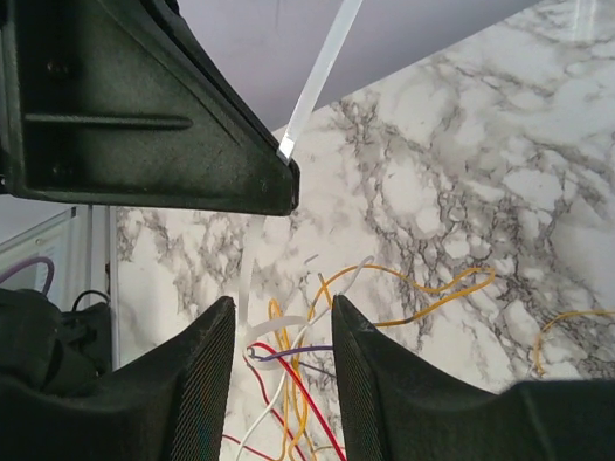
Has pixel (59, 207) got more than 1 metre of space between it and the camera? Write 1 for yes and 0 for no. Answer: 0
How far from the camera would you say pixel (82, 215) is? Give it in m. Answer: 0.661 metres
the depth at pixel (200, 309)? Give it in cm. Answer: 48.4 centimetres
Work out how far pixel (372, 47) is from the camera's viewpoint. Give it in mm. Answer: 633 millimetres
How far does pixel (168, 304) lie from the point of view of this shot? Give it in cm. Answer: 50.1 centimetres
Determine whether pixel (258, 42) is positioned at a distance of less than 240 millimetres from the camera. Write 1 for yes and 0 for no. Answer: 0
